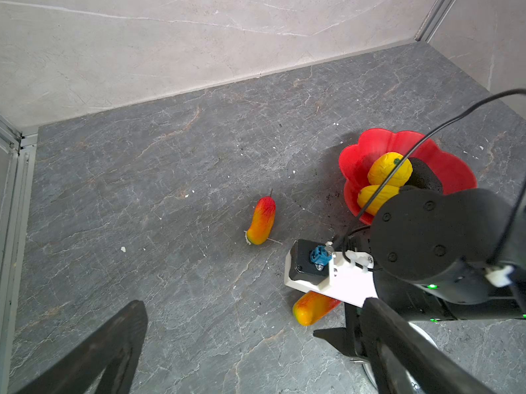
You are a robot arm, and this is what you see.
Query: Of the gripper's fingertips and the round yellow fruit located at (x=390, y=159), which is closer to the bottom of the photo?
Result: the gripper's fingertips
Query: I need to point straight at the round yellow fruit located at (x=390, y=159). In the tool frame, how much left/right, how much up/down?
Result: right 0.251 meters, down 0.047 meters
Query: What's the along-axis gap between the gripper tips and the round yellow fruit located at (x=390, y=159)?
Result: roughly 0.318 meters
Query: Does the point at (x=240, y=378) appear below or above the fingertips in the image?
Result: below
